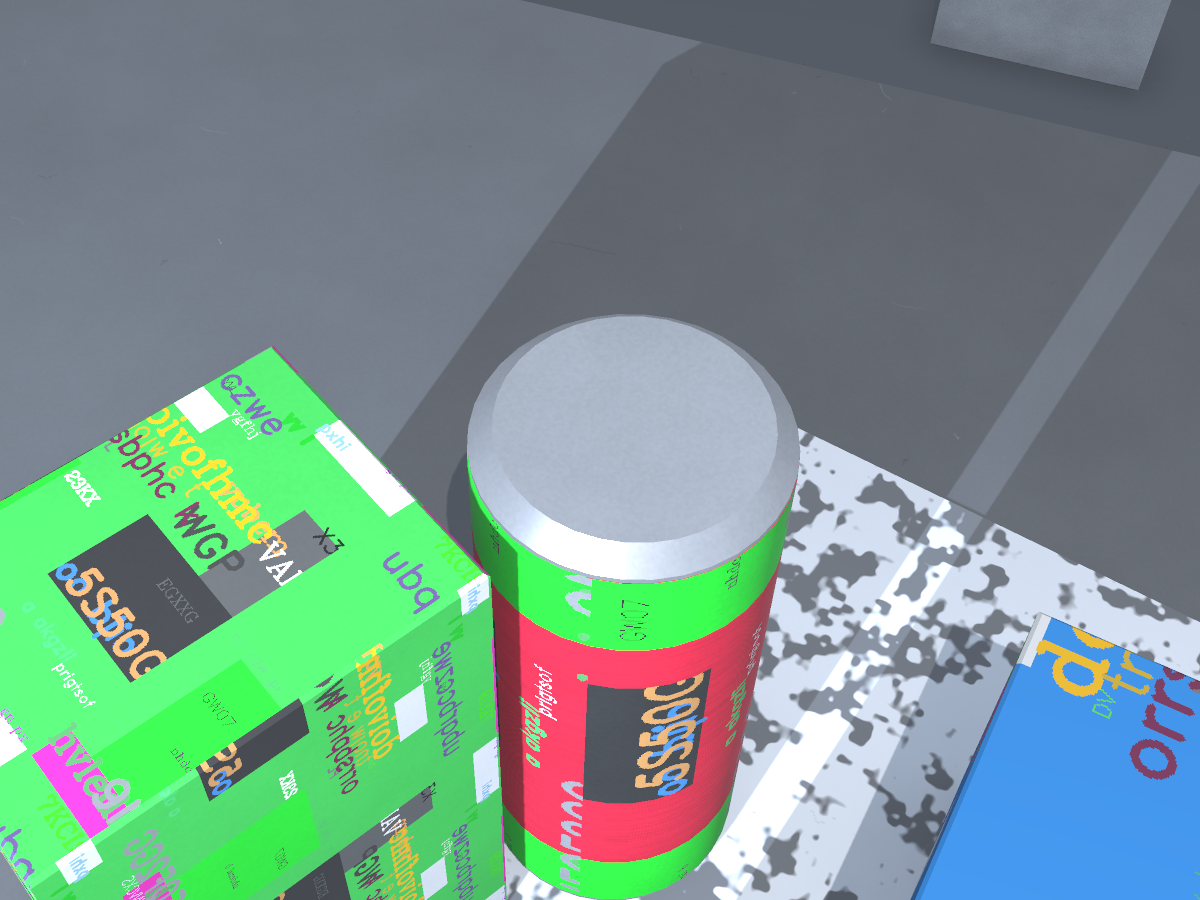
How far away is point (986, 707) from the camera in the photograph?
1.258 ft

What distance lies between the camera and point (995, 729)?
297 millimetres

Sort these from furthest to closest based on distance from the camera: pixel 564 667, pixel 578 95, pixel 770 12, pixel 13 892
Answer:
pixel 770 12, pixel 578 95, pixel 13 892, pixel 564 667

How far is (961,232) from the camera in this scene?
0.476 m

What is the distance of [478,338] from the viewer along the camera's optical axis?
1.467 feet

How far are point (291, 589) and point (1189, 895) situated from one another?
6.24 inches

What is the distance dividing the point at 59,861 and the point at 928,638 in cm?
23.0

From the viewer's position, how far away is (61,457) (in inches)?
16.54

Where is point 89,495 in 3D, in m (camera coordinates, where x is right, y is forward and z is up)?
(-0.078, 0.255, -0.007)

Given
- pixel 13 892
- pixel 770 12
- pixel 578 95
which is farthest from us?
pixel 770 12

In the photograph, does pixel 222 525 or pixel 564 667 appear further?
pixel 564 667

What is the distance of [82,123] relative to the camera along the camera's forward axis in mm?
493

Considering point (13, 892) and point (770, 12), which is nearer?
point (13, 892)

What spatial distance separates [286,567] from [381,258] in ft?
0.748

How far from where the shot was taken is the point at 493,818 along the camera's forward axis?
12.37 inches

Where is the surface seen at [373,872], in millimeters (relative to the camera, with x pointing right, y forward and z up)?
(-40, 292, -74)

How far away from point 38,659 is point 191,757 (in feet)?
0.093

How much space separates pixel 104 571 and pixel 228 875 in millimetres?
51

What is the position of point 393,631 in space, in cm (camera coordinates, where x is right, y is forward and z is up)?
(-3.0, 24.2, -2.6)

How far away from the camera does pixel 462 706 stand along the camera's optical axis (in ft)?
0.892

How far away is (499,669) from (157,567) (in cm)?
7.0

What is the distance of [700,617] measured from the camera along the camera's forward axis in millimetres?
261

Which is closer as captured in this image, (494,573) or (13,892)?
(494,573)
